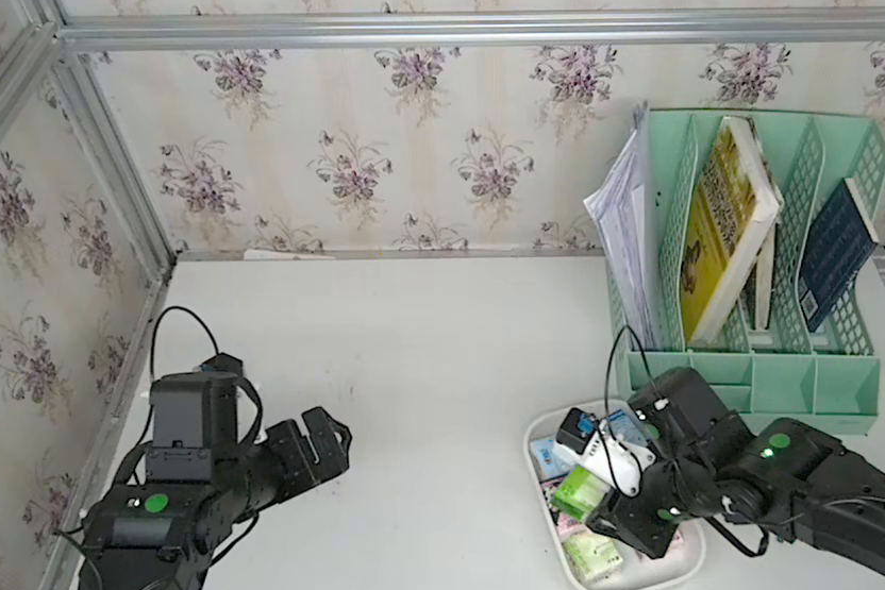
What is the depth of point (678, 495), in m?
0.672
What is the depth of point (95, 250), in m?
1.095
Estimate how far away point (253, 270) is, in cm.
124.7
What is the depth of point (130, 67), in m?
1.021
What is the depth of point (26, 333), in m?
0.941
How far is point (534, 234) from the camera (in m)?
1.244
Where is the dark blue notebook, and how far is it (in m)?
(840, 241), 1.061 m
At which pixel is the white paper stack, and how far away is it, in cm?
(620, 203), 87.9 cm
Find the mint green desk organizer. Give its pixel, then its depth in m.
(771, 348), 1.122 m
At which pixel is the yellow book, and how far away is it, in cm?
(736, 202), 96.1 cm
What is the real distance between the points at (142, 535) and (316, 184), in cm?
74.5
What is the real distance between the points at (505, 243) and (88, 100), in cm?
61.9
